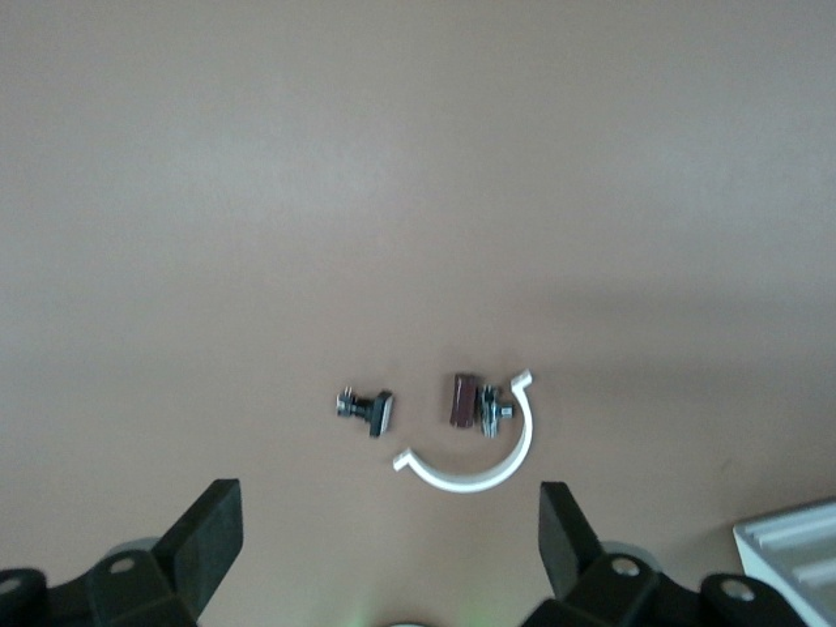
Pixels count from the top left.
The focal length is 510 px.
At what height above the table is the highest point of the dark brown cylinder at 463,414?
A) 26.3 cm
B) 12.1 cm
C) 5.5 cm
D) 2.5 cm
D
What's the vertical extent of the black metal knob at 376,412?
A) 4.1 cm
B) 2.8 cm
B
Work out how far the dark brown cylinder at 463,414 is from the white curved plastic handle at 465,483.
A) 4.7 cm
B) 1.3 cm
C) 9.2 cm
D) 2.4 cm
C
